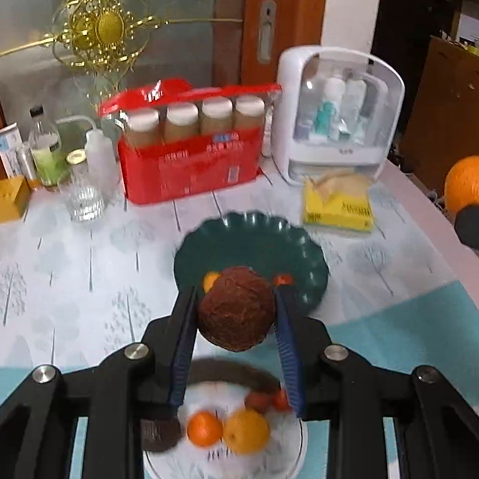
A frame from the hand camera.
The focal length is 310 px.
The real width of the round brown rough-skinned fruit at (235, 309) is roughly 3 centimeters.
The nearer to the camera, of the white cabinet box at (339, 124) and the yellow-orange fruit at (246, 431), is the yellow-orange fruit.
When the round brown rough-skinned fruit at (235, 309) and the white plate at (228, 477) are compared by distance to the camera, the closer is the round brown rough-skinned fruit.
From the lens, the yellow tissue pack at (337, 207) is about 54 centimeters away.
